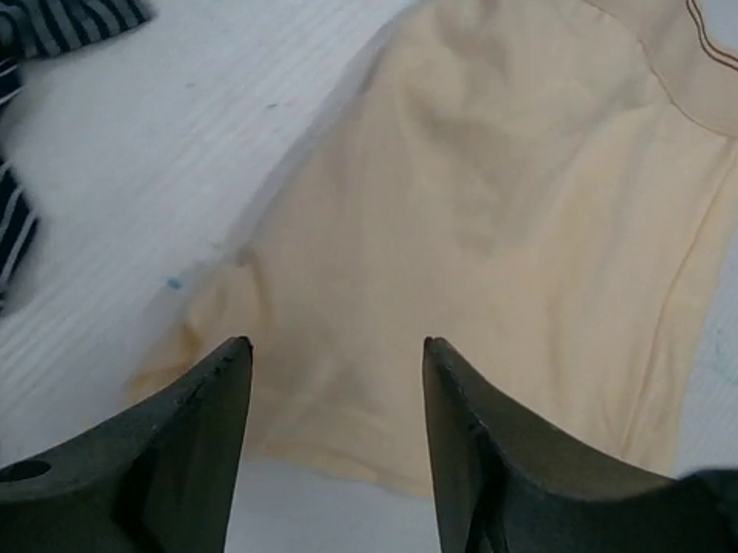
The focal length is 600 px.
point (580, 372)-point (227, 193) closer to camera - point (227, 193)
point (501, 308) distance to camera - 233 millimetres
point (327, 502) depth beyond point (438, 375) - 99 millimetres
